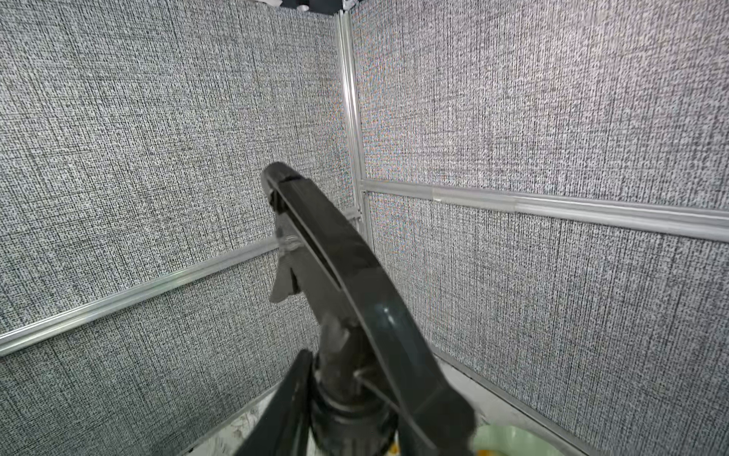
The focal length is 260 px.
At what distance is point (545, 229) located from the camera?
501 millimetres

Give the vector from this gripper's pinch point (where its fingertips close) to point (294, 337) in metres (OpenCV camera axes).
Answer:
(-0.201, 0.300, 0.734)

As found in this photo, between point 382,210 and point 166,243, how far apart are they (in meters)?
0.592

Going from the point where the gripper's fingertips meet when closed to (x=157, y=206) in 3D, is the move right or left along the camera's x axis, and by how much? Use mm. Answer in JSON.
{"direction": "left", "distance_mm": 435}

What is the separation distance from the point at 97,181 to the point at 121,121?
4.64 inches

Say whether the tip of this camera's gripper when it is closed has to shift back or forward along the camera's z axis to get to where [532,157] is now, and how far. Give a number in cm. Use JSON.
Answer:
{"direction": "forward", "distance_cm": 38.1}

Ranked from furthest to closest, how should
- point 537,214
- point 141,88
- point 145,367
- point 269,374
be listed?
point 269,374 > point 145,367 > point 141,88 > point 537,214

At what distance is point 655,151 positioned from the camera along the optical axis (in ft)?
1.159

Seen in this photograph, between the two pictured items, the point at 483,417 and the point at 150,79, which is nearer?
the point at 150,79

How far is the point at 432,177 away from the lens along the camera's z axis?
0.667 meters

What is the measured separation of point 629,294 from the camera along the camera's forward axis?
1.400 ft

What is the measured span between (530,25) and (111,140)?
79.7cm

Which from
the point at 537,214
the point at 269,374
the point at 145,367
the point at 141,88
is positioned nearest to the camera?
the point at 537,214

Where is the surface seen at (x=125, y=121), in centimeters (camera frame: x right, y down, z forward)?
(-45.8, -18.7, 50.7)

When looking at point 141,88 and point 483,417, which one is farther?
point 483,417

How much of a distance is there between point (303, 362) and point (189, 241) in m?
0.646

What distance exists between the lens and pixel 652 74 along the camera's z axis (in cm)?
34.1

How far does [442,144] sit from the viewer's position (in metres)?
0.622

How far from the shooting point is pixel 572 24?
0.389 meters

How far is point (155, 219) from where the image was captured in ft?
1.843

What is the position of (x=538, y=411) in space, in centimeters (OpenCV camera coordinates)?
(43.3, 41.8, 60.1)

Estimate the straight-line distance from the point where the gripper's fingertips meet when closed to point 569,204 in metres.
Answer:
0.495

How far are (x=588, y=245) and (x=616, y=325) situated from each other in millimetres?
142

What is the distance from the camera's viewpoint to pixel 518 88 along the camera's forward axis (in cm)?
46.6

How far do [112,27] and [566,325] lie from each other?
3.393 feet

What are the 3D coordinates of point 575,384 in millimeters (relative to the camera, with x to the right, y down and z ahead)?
(457, 315, 528)

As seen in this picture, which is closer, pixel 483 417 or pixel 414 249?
pixel 483 417
